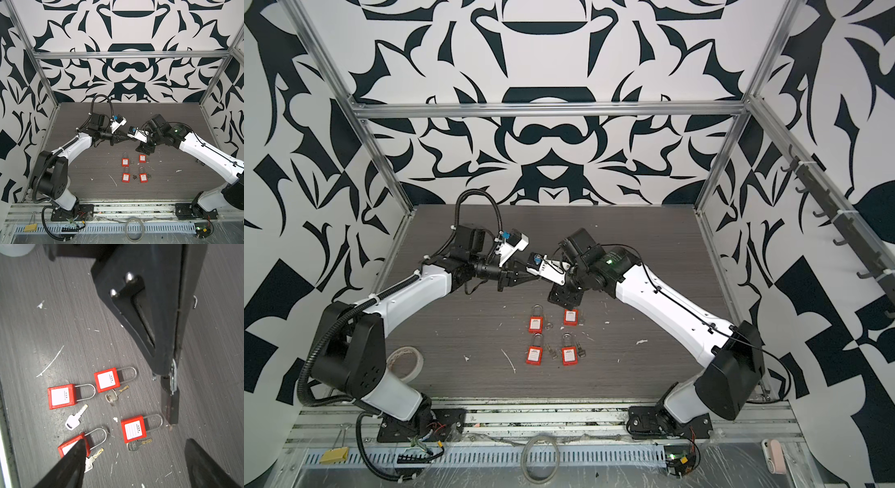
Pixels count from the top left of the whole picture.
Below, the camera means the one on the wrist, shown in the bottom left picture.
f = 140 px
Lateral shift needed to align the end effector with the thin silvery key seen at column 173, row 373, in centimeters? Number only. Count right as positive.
3
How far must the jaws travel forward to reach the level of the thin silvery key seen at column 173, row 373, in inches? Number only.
1
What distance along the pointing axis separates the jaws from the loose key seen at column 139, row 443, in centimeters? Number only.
13
